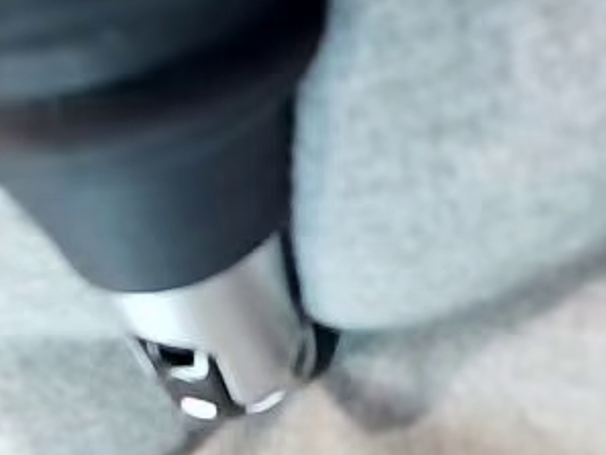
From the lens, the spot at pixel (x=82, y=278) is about 0.087 m away.
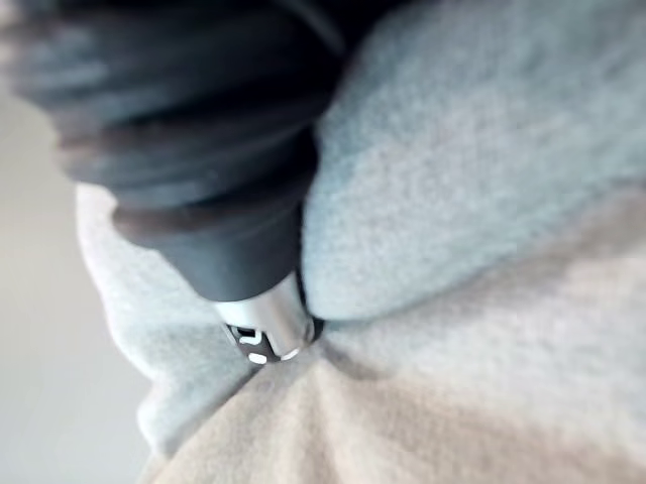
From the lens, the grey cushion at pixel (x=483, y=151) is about 0.056 m away.
